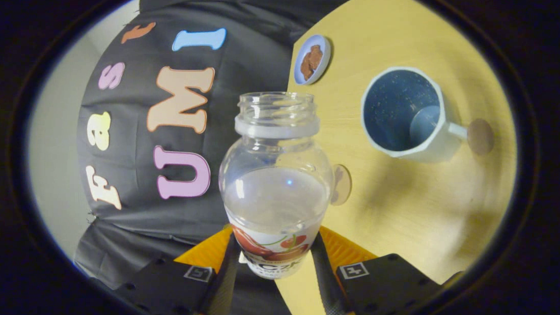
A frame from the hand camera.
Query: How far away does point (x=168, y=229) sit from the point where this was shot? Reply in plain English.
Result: Its depth is about 71.4 cm.
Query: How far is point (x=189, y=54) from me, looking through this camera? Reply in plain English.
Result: That's 55.4 cm.
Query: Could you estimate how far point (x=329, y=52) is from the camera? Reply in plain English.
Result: Estimated at 35.4 cm.
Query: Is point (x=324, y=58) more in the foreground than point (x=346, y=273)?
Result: No
